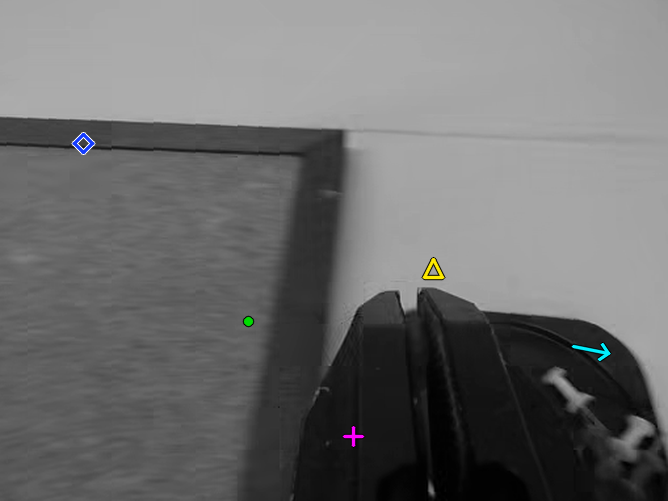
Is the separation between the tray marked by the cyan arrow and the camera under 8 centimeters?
no
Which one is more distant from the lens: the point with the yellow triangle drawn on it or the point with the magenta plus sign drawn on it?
the point with the yellow triangle drawn on it
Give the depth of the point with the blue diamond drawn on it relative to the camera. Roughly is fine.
24 centimeters
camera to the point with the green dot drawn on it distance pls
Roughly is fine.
17 centimeters
